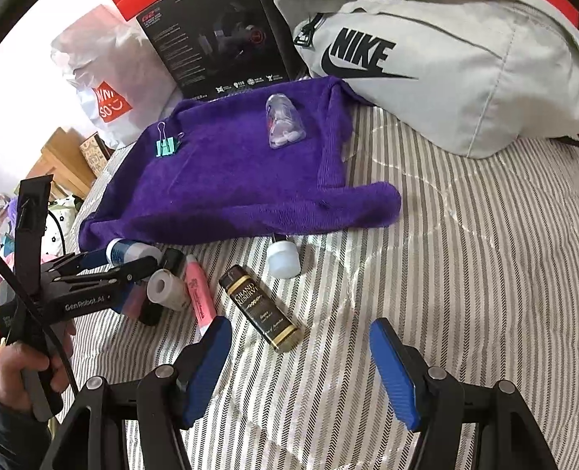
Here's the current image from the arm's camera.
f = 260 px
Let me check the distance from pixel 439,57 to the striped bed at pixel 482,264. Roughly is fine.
169 mm
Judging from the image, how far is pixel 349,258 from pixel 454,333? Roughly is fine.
96 mm
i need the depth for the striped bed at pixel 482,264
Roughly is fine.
151 mm
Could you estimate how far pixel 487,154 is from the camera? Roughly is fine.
191 mm
